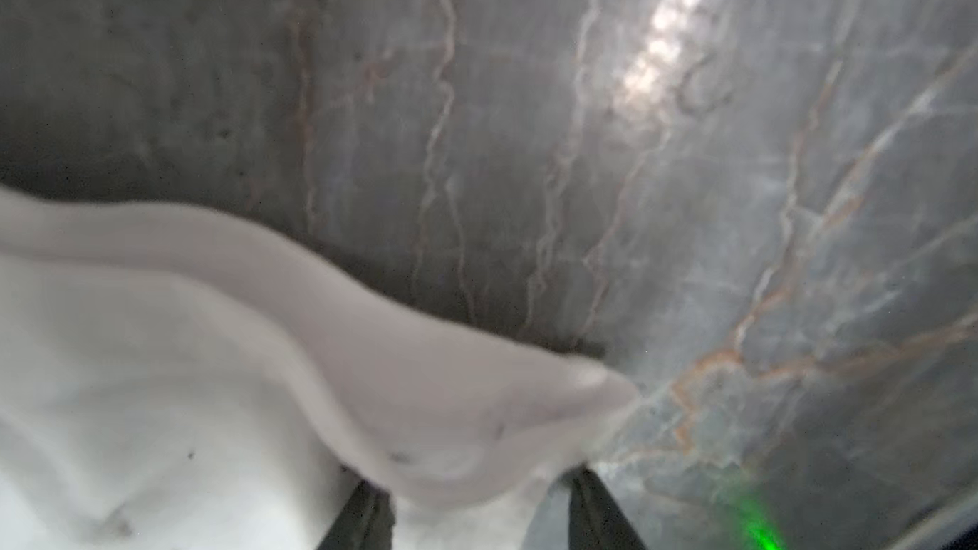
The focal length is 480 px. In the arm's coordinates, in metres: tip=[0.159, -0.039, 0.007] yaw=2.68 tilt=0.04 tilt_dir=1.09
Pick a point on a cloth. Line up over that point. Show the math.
Cloth: at (73, 521)
Spot straight below the gripper: (478, 475)
Error right in the picture ~ -0.079 m
Error up in the picture ~ -0.005 m
Picture right, in the arm's axes = (cos(yaw), sin(yaw)) = (cos(2.68), sin(2.68)) = (-0.895, 0.445)
Picture up, in the arm's axes = (-sin(yaw), cos(yaw)) = (-0.445, -0.895)
Move = error right * picture right + error up * picture up = -0.079 * (-0.895, 0.445) + (-0.005) * (-0.445, -0.895) = (0.073, -0.031) m
Target = tip + move = (0.159, -0.039) + (0.073, -0.031) = (0.232, -0.070) m
Length of the move = sqrt(0.073**2 + (-0.031)**2) = 0.079 m
Lined up to begin with (within 0.02 m)? 0.079 >= 0.02, so no
